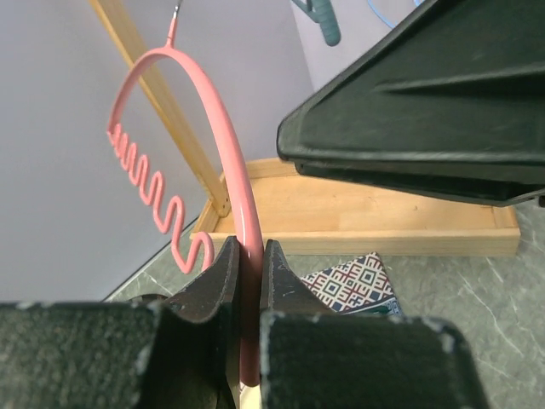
[request] Give me the depth of the spot at 274,61. Measure in mm. Reply in plain English.
[reply] Somewhere near 777 mm.
[request] What's the z-distance of the spot at 159,97 from the camera? Measure in mm. Reply in plain English.
[reply] Roughly 580 mm.
[request] Say which is more distant from the camera: the spot at 56,118 or the spot at 112,290. Reply in plain English.
[reply] The spot at 112,290, I'd say.
[request] Work out how far the spot at 30,288 is from the camera's viewpoint. Measure in mm. Reply in plain English.
[reply] 625 mm from the camera.
[request] Based on this photo, what's the distance between the spot at 250,138 and the spot at 441,242? Measure in mm. Reply in plain English.
[reply] About 499 mm.
[request] Looking at this photo, is the spot at 441,242 farther from the camera than the spot at 250,138? Write 1 for yes and 0 for no.
[reply] 0
[request] Can you measure the spot at 30,288 to the spot at 159,97? Measure in mm. Reply in plain English.
[reply] Around 436 mm.
